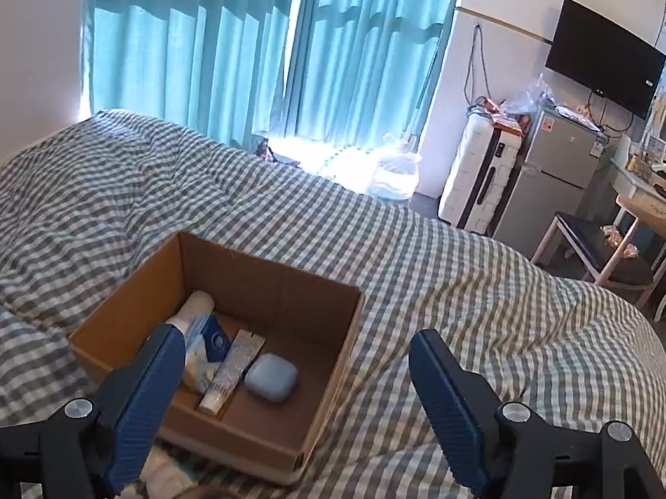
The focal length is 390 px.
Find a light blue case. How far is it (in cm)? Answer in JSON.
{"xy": [271, 376], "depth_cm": 38.1}
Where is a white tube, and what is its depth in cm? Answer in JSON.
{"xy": [232, 368], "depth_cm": 39.5}
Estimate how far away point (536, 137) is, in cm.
161.5
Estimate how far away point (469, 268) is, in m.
0.559
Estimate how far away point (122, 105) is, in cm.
123.1
